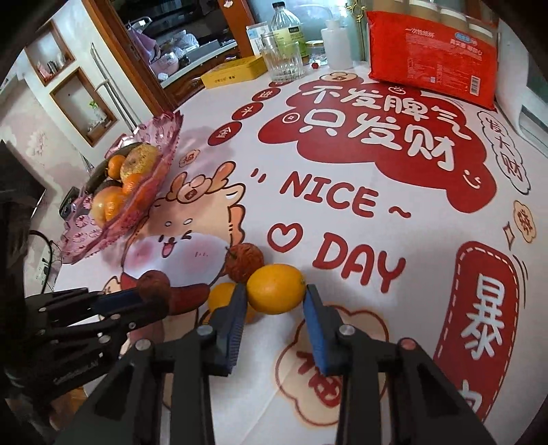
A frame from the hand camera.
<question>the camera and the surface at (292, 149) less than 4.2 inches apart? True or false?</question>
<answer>false</answer>
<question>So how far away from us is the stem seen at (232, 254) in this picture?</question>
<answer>6.1 inches</answer>
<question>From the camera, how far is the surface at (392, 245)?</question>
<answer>5.8 inches</answer>
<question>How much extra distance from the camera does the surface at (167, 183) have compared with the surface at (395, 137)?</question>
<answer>2.8 inches</answer>
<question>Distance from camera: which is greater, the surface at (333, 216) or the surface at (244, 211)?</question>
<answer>the surface at (244, 211)</answer>
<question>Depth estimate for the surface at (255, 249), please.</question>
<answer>6.2 inches</answer>
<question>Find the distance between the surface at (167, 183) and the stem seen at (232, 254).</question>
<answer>7.7 inches</answer>
